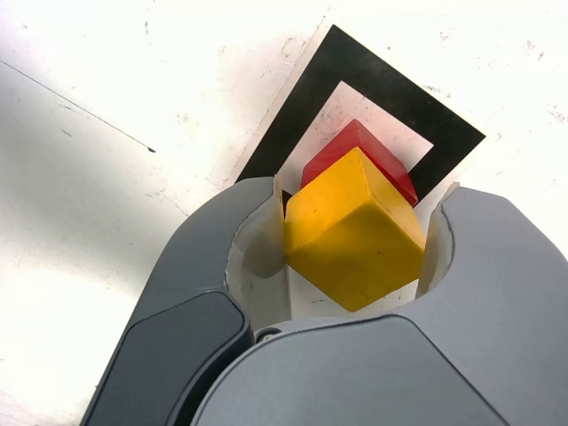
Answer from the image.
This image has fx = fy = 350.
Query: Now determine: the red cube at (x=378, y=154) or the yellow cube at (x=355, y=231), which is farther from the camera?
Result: The red cube is farther.
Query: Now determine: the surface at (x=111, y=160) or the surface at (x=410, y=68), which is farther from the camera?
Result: The surface at (x=111, y=160) is farther.
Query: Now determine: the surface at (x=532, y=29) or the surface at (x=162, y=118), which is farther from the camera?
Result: The surface at (x=162, y=118) is farther.
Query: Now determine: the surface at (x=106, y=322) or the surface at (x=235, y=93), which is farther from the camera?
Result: The surface at (x=106, y=322) is farther.
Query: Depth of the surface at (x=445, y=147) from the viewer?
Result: I'd estimate 18.4cm.
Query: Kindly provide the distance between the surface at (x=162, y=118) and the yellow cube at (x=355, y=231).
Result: roughly 13.6cm
